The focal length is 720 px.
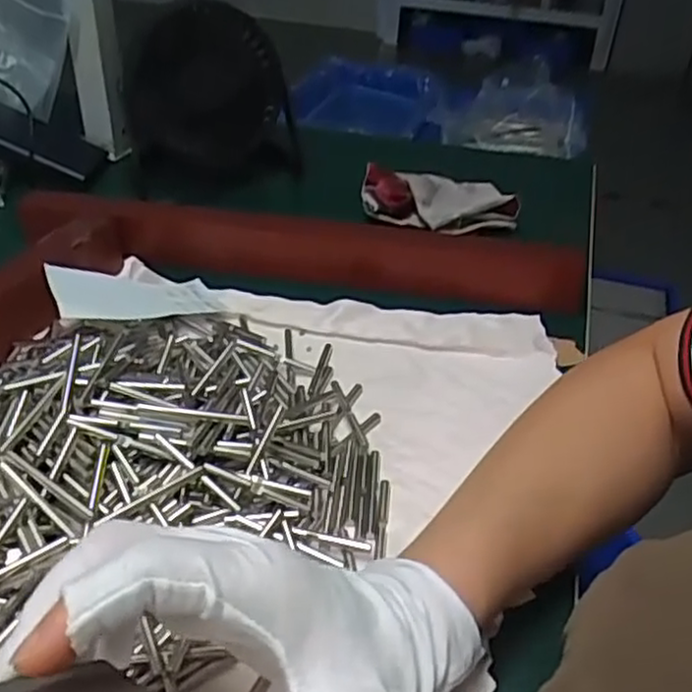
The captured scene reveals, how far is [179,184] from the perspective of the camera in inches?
24.20

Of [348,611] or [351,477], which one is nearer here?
[348,611]

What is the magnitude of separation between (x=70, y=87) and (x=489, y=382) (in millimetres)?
466

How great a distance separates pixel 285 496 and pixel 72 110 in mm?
469

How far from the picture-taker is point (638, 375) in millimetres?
327

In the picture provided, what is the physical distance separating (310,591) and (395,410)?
0.195 m

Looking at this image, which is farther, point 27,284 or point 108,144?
point 108,144

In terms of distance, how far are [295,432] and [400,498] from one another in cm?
6.5

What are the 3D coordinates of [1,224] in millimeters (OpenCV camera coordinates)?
(-287, -101, 603)

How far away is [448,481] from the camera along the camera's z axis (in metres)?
0.355

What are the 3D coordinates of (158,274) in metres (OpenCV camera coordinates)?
(-0.126, -0.048, 0.488)

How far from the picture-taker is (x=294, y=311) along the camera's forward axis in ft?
1.546

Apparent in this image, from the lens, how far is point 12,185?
0.593m

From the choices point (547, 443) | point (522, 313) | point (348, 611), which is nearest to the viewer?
point (348, 611)

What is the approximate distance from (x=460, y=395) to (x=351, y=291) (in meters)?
0.110

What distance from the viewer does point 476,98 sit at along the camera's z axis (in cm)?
132.1

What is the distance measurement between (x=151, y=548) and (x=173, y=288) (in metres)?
0.309

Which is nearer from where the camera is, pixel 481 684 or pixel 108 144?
pixel 481 684

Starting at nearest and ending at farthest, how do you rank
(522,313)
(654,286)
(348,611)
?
1. (348,611)
2. (522,313)
3. (654,286)

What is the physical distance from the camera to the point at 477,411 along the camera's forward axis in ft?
1.298

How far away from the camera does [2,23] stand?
62.0cm

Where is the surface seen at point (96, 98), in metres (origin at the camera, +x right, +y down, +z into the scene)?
(-0.216, -0.214, 0.627)

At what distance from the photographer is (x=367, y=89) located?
4.987 feet
